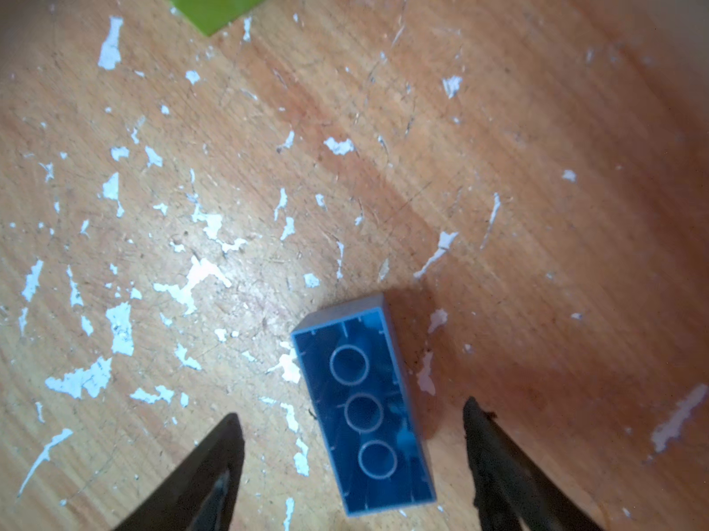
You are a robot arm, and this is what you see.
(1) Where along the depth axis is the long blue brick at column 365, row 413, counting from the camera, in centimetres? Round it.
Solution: 10 cm.
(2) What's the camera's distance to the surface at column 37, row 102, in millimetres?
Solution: 126 mm.
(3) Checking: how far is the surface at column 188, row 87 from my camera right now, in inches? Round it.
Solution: 5 in.
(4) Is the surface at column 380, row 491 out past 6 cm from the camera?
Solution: Yes.
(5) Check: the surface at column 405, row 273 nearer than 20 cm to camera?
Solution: Yes.
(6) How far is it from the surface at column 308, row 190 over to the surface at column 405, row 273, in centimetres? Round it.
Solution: 5 cm.
